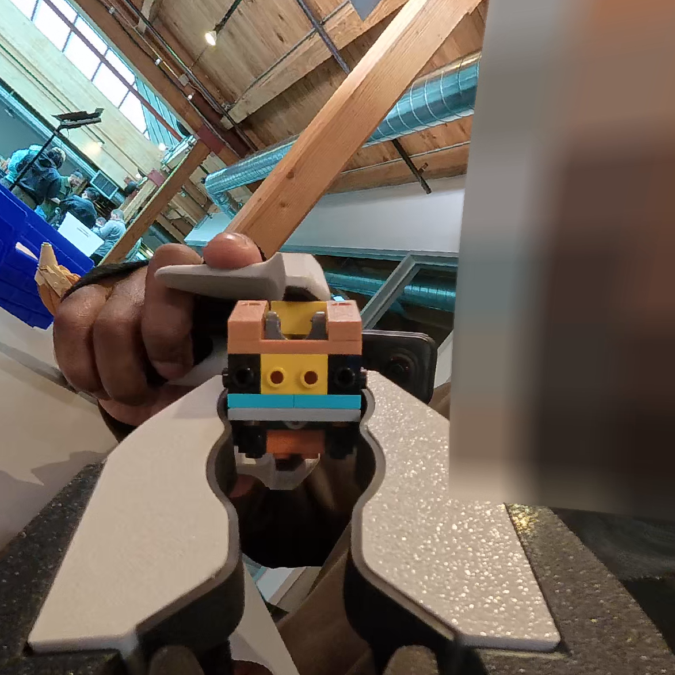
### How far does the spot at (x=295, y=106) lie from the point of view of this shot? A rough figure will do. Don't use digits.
five hundred ten centimetres

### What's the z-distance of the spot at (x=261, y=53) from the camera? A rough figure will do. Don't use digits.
four hundred eighty-seven centimetres

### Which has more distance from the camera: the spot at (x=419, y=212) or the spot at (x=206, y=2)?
the spot at (x=206, y=2)

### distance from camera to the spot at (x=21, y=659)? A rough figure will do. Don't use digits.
five centimetres

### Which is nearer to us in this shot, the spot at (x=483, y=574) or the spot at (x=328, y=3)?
the spot at (x=483, y=574)

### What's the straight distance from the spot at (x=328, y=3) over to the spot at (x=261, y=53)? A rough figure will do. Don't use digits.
one hundred twenty-one centimetres

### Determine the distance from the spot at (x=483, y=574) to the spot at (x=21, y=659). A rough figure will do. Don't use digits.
seven centimetres

